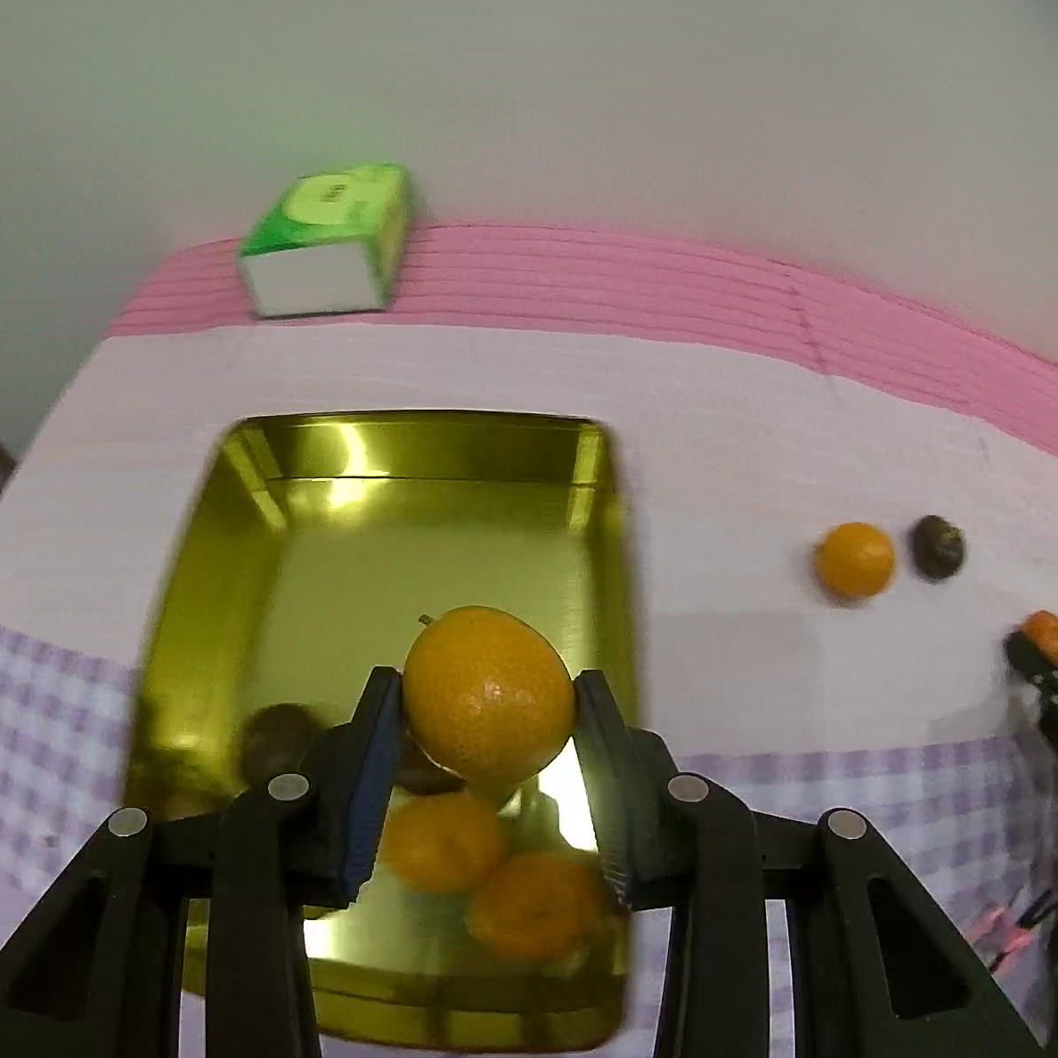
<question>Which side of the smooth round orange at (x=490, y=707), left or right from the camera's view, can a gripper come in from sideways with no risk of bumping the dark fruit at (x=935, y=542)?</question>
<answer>left</answer>
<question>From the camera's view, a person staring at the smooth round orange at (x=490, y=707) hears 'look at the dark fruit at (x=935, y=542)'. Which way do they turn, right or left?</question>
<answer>right</answer>
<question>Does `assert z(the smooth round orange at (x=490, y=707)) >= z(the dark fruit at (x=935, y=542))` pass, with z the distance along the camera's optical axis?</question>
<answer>no</answer>
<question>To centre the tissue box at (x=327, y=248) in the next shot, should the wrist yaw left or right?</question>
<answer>left</answer>
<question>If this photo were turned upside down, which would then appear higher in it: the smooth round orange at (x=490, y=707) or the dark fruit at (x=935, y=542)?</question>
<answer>the smooth round orange</answer>
